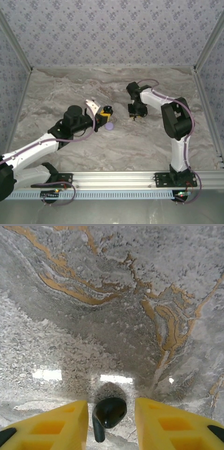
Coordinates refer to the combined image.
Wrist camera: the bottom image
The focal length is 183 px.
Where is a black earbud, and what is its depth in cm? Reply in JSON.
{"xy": [109, 412], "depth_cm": 9.1}
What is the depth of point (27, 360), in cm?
9.2
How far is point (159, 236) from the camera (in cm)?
7.0
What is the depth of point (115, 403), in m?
0.094
